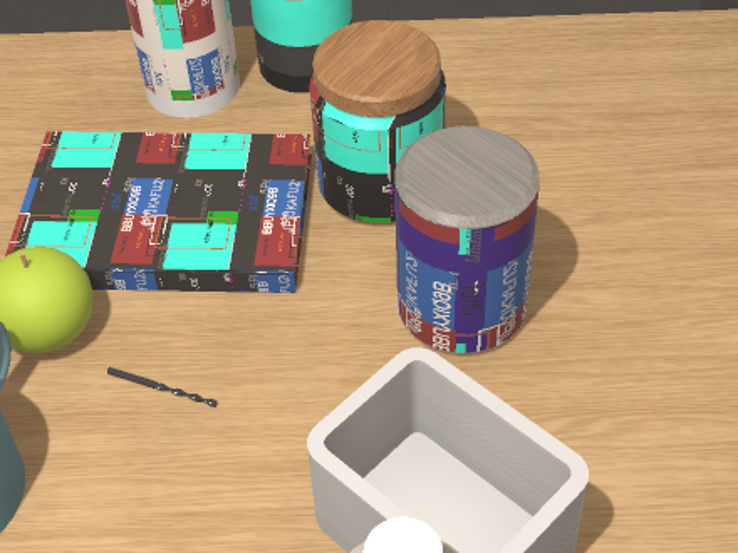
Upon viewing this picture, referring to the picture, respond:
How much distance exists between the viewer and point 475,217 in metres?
0.605

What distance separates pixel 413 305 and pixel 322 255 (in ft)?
0.296

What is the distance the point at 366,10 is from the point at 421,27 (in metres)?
1.265

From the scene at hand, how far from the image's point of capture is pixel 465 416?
605mm

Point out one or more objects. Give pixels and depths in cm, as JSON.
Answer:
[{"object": "bin", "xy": [452, 478], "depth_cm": 63.1}, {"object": "jar", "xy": [371, 111], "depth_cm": 68.4}]

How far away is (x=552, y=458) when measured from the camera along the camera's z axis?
567 mm

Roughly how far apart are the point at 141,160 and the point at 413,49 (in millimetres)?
190

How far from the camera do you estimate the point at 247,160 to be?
2.524ft

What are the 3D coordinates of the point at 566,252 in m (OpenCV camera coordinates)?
(0.118, -0.015, 0.735)

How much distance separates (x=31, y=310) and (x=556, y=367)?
286 mm

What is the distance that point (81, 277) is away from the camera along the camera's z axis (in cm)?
67.9

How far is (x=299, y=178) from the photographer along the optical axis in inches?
29.81

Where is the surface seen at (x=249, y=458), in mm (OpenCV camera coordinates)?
(-63, 95, 647)

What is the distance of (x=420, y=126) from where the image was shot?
0.699 meters

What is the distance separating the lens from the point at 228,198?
748 mm

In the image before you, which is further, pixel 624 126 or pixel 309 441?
pixel 624 126
